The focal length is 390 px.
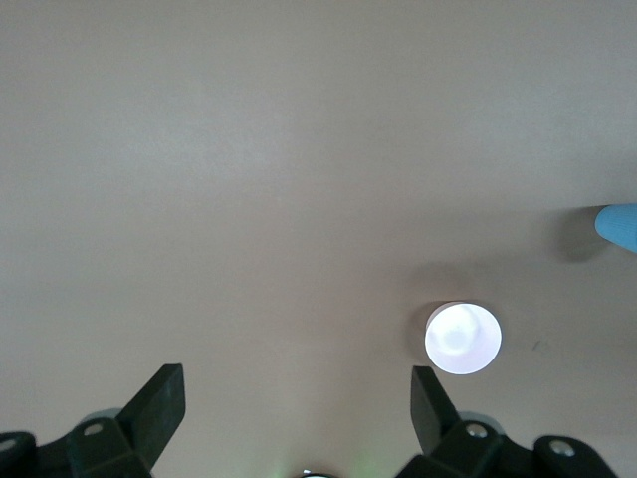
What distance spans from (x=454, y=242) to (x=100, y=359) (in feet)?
2.10

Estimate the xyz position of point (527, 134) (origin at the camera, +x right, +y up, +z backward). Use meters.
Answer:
(0.310, 0.163, -0.577)

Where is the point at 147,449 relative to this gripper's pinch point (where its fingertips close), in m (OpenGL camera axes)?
(-0.047, -0.005, 0.039)

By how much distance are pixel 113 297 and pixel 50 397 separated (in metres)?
0.24

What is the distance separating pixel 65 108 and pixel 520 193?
0.72 metres

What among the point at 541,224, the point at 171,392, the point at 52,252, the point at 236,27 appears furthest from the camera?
the point at 52,252

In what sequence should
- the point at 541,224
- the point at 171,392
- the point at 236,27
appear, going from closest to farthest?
the point at 171,392
the point at 236,27
the point at 541,224

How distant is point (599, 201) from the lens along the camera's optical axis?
59.1cm

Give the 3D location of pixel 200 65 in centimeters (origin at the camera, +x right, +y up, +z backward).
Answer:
(-18.2, 26.8, -57.7)

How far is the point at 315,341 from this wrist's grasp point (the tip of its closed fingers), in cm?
49.8

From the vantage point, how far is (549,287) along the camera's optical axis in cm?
62.0

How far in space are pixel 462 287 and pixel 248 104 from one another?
1.459ft

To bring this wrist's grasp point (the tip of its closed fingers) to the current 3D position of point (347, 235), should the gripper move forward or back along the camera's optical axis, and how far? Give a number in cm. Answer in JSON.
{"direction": "forward", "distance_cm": 45.3}

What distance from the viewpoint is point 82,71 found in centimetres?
58.5

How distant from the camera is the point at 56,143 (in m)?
0.61

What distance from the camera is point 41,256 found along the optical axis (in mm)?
643

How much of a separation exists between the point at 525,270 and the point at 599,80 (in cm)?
29.8

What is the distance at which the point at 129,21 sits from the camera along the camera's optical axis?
0.57 metres

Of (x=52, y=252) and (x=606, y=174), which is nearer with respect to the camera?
(x=606, y=174)

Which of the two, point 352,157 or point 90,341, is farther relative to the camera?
point 90,341

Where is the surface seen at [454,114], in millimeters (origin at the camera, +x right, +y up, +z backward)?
(199, 194, -576)

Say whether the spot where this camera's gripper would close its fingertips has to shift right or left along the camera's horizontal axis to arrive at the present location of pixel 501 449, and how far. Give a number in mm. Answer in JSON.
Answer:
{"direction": "right", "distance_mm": 58}

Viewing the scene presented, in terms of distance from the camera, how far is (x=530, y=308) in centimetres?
62.8

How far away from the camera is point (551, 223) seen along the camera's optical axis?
60.1 centimetres

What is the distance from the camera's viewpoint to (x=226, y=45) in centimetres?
57.0

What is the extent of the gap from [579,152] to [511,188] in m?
0.11

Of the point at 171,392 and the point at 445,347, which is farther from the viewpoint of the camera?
the point at 445,347
